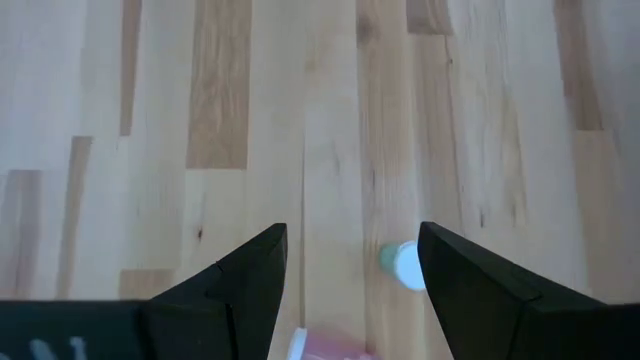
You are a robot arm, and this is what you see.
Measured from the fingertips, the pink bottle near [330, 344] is 15.6 centimeters away.
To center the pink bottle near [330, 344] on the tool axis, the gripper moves 0.7 centimeters left and 13.4 centimeters down.
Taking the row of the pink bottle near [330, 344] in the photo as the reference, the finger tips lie above it.
